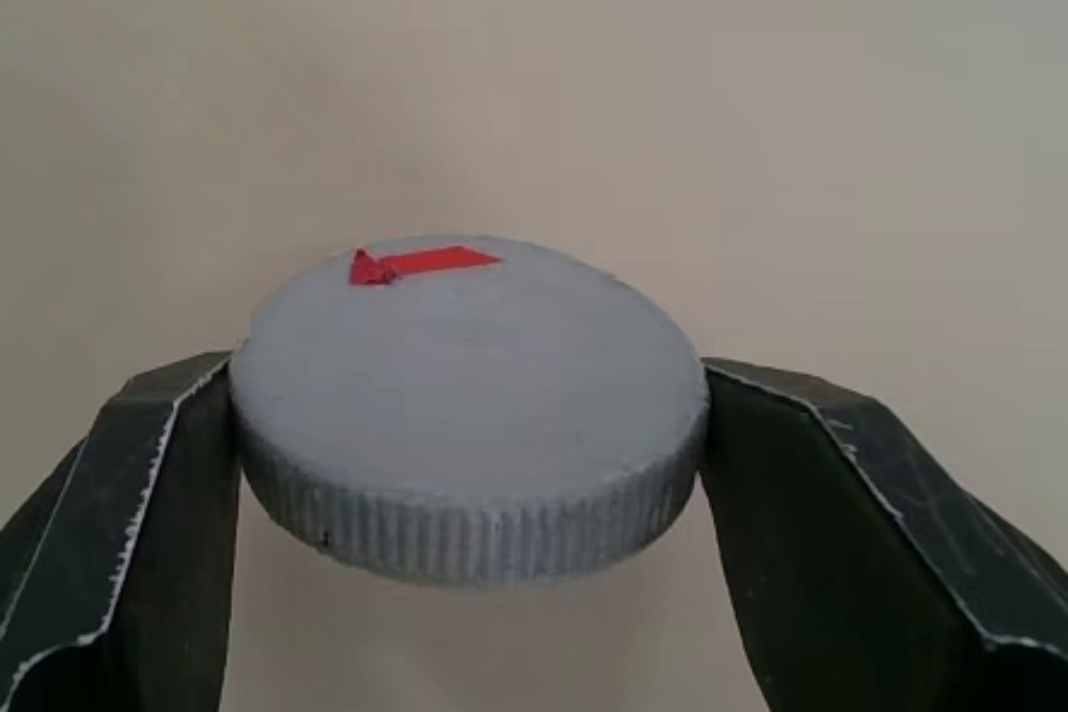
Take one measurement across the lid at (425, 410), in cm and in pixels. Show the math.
True size: about 4.3 cm
Edges: (237, 410), (707, 410)
Size in the image = 707 - 237 = 470 px
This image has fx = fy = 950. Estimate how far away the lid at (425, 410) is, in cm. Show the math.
Distance = focal length * true size / size in the image = 950 * 4.3 / 470 = 8.7 cm
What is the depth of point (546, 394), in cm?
8.7
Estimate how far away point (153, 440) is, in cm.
7.3
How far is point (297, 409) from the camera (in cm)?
8.6
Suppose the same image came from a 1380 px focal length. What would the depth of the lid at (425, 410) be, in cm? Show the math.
Distance = focal length * true size / size in the image = 1380 * 4.3 / 470 = 12.6 cm
